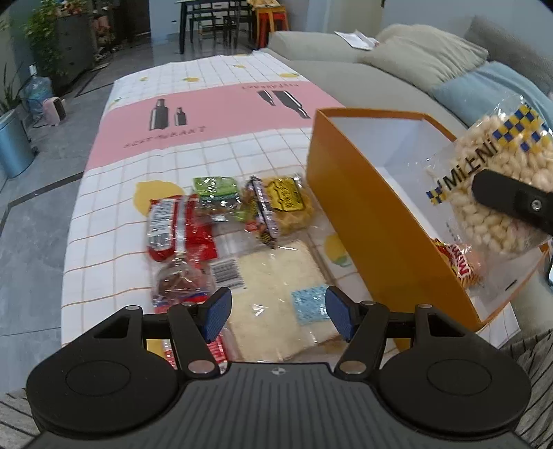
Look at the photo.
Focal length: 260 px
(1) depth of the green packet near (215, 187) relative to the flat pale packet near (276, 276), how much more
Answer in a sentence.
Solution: The offset in depth of the green packet near (215, 187) relative to the flat pale packet near (276, 276) is 5.4 centimetres.
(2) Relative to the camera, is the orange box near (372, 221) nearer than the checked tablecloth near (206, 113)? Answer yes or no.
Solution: yes
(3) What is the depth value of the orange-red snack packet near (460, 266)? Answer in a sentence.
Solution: The distance from the camera to the orange-red snack packet near (460, 266) comes out to 24.1 centimetres.
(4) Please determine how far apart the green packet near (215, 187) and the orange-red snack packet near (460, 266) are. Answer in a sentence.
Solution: Measured in 3D, the distance from the green packet near (215, 187) to the orange-red snack packet near (460, 266) is 30.0 centimetres.
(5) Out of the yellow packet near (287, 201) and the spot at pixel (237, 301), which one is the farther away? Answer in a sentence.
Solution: When the yellow packet near (287, 201) and the spot at pixel (237, 301) are compared by camera distance, the farther is the yellow packet near (287, 201).
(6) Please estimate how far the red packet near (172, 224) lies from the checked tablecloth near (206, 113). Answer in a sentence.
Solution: The red packet near (172, 224) and the checked tablecloth near (206, 113) are 32.8 centimetres apart.
